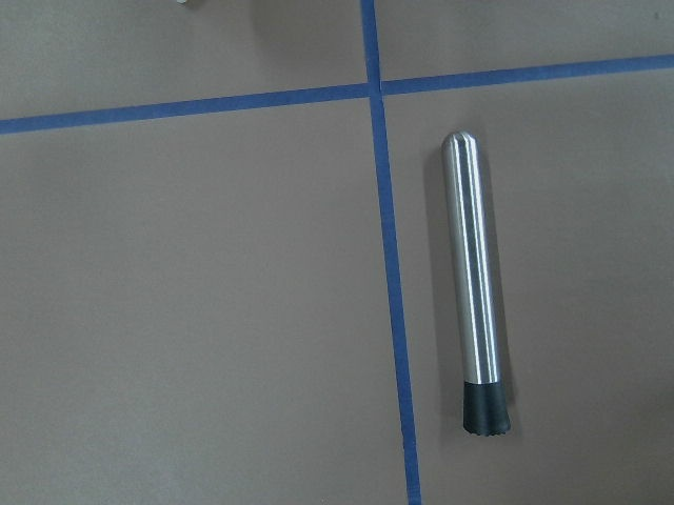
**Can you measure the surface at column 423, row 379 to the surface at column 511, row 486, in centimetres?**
10.4 cm

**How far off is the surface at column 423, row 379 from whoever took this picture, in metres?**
0.356 m

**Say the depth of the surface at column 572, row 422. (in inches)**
14.1 in

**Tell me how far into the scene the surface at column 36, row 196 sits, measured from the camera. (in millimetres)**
346 mm

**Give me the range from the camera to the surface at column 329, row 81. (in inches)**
13.6 in

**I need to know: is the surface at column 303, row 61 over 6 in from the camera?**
Yes

